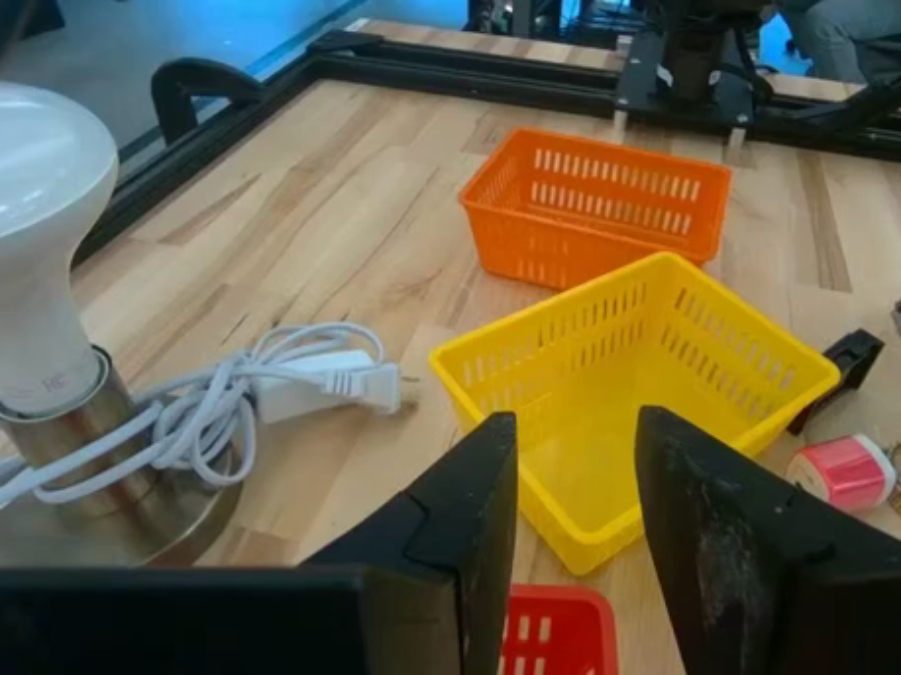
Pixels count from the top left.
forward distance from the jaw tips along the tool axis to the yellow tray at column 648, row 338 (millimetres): 244
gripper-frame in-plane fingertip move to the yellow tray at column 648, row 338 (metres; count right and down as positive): (0.060, 0.075)
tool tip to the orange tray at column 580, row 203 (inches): 14.7
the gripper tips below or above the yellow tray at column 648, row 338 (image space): below
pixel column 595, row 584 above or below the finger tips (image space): below
